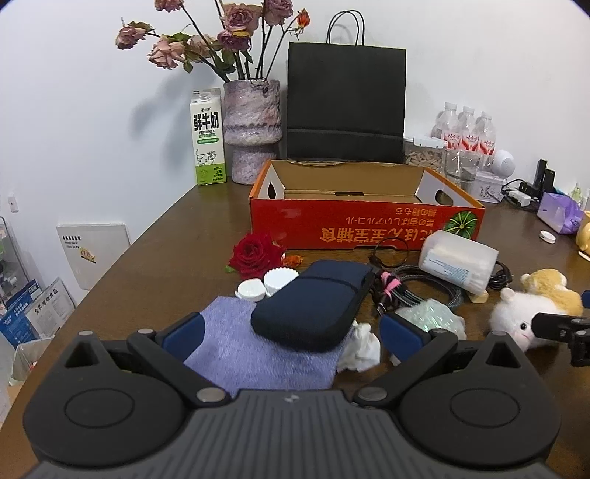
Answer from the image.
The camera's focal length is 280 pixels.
In terms of width, is the red flower near (257, 255) larger than 1.3 in? True or false? True.
Where the red flower near (257, 255) currently is, that's where the red cardboard box near (308, 205) should go; what's the move in the camera's left/right, up/down and forward/back directions? I need it in inches. 2.2 in to the left, then 2.3 in down, then 1.2 in back.
In this photo, which way must the red cardboard box near (308, 205) travel vertically to reach the navy blue pouch near (310, 315): up or down? Down.
Judging by depth from the camera, is the navy blue pouch near (310, 315) closer or farther than the red cardboard box near (308, 205)? Closer.
